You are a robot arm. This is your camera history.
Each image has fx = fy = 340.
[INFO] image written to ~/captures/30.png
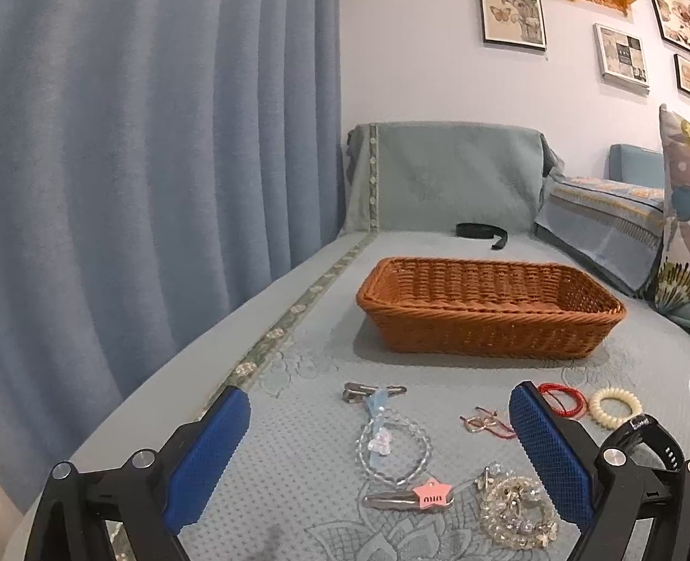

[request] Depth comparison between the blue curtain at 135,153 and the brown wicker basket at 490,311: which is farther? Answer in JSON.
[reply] {"value": "blue curtain"}
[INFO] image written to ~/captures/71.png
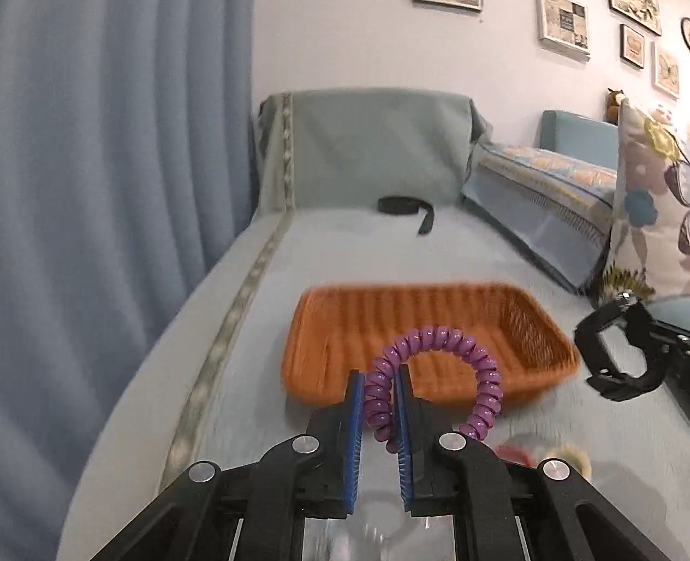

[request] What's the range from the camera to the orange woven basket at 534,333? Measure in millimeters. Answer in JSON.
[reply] {"value_mm": 347}
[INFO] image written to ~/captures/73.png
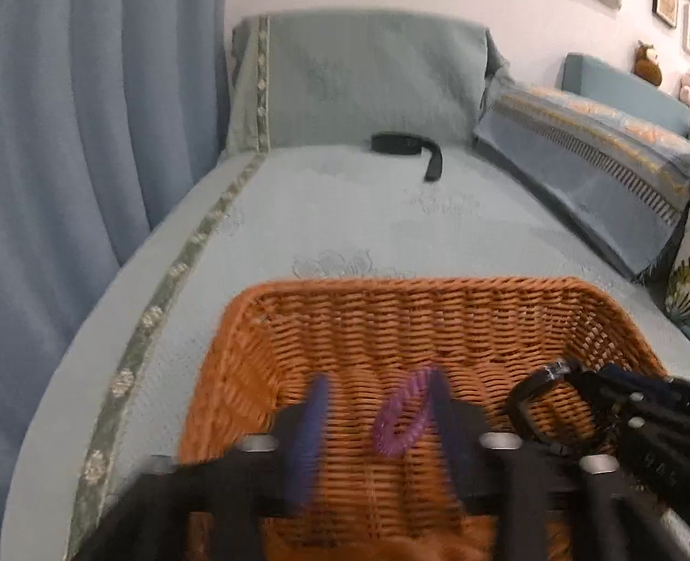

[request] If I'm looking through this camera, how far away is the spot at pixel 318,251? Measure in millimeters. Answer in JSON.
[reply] {"value_mm": 396}
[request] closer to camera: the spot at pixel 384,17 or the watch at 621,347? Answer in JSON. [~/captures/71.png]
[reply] {"value": "watch at 621,347"}
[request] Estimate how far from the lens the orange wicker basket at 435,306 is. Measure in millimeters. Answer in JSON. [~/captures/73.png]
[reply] {"value_mm": 227}
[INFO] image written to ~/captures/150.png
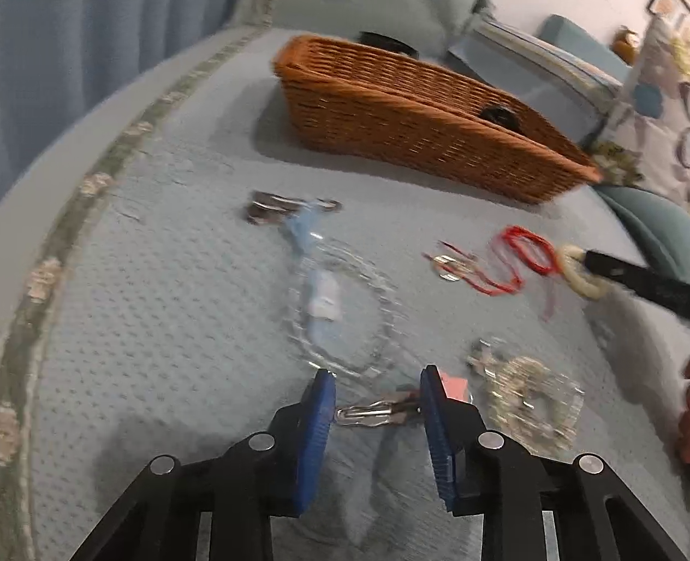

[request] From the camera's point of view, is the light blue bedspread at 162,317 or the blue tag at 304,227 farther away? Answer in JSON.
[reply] {"value": "blue tag"}
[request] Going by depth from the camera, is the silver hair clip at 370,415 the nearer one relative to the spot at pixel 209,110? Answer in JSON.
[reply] {"value": true}
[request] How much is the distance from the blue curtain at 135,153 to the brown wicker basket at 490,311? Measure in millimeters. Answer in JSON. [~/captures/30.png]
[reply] {"value_mm": 492}
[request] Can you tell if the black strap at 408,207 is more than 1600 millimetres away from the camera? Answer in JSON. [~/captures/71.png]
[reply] {"value": false}
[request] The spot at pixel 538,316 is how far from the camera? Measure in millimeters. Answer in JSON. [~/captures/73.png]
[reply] {"value_mm": 229}
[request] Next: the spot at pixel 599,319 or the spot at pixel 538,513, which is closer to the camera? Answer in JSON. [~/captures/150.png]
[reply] {"value": "spot at pixel 538,513"}
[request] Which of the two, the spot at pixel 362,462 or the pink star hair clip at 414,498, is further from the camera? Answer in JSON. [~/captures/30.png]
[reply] {"value": "spot at pixel 362,462"}
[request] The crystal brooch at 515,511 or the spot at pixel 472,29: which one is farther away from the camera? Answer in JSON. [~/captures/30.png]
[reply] {"value": "spot at pixel 472,29"}
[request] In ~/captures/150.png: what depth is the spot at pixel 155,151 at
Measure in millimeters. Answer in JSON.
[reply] {"value_mm": 213}
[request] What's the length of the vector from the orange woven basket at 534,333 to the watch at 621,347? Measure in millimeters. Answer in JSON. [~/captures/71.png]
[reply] {"value_mm": 205}
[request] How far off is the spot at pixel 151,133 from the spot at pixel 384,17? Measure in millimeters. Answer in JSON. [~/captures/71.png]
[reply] {"value_mm": 1088}
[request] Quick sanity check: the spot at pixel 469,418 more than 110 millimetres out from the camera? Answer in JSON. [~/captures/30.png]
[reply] {"value": true}
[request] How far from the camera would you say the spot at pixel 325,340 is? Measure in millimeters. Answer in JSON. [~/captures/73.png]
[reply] {"value_mm": 235}
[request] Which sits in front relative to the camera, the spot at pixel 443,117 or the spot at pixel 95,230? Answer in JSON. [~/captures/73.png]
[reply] {"value": "spot at pixel 95,230"}
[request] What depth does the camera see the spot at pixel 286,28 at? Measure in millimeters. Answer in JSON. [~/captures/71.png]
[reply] {"value_mm": 1076}
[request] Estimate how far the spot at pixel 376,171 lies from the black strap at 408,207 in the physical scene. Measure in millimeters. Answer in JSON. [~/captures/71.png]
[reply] {"value_mm": 196}
